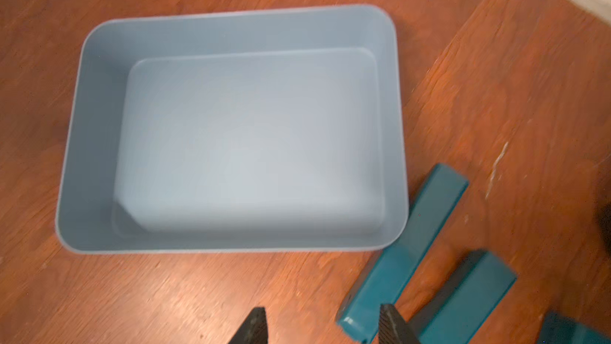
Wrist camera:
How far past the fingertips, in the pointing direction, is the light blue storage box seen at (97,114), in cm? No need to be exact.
about 16 cm
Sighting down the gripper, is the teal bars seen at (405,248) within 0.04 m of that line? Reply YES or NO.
NO
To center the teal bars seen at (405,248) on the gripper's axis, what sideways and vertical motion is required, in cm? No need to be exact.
5 cm right, then 4 cm down
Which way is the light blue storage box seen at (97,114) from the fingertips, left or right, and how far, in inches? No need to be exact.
8 in left
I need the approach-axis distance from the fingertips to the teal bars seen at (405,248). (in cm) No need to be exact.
about 8 cm
